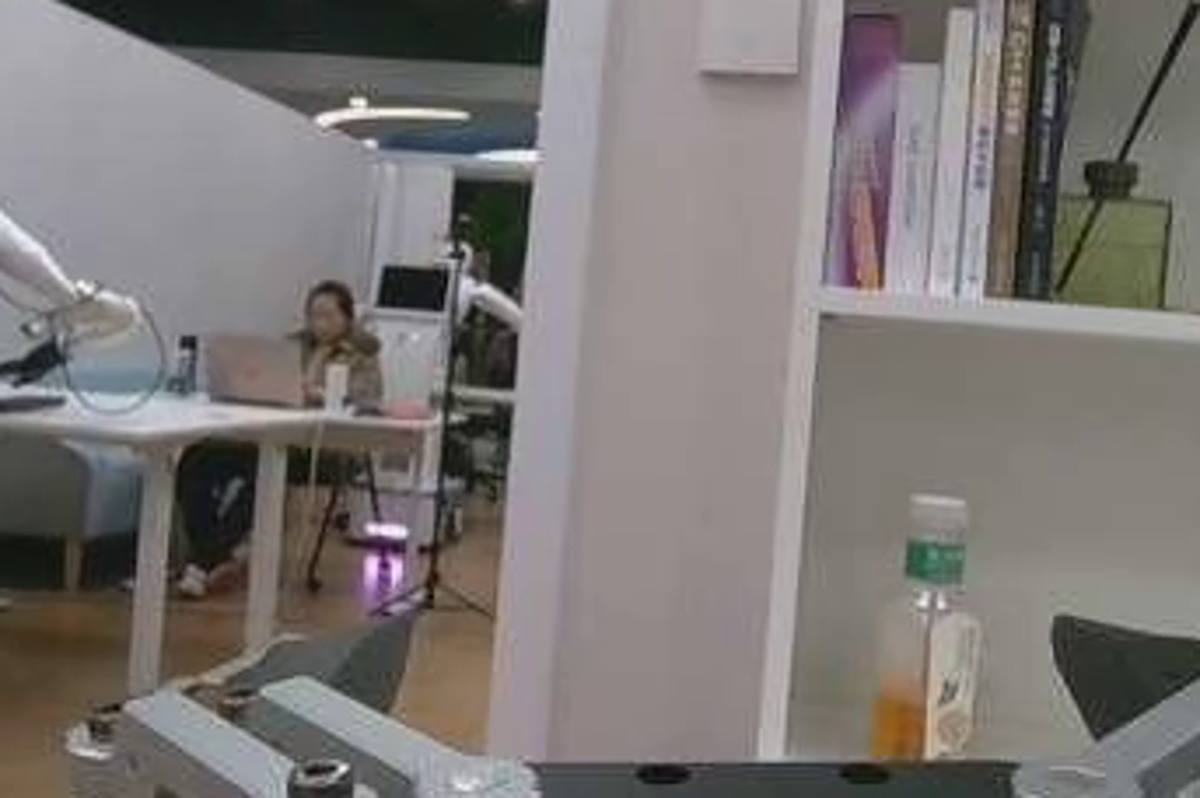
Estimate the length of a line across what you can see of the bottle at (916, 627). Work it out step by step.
Real span ~ 6.4 cm
Edges: (883, 625), (978, 632)
Apparent span = sqrt((978 - 883)**2 + (632 - 625)**2) = 95 px
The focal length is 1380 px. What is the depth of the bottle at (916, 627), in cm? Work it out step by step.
Distance from the camera = focal length * real span / apparent span = 1380 * 6.4 / 95 = 93.0 cm
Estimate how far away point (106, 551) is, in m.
4.710
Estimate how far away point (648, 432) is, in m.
1.209
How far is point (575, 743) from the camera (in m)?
1.205
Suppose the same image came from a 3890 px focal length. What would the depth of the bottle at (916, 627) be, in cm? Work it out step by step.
Distance from the camera = focal length * real span / apparent span = 3890 * 6.4 / 95 = 262.1 cm
